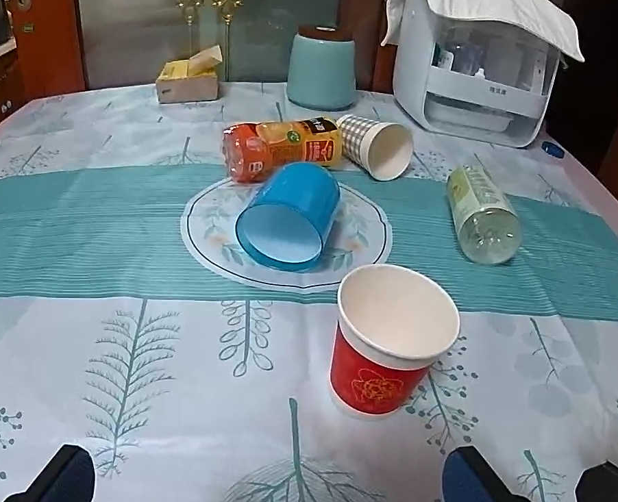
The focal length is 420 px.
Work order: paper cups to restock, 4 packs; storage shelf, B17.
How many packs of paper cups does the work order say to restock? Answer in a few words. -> 4 packs
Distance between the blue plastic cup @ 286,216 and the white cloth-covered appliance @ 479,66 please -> 50.1 cm.
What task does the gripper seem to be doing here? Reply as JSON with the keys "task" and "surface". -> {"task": "handling or tidying items", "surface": "table"}
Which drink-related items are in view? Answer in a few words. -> Cups and bottles
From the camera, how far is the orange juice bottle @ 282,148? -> 44.7 cm.
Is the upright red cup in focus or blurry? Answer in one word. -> Focused
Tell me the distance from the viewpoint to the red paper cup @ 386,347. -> 21.9 cm.
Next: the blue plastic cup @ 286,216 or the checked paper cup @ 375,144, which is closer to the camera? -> The blue plastic cup.
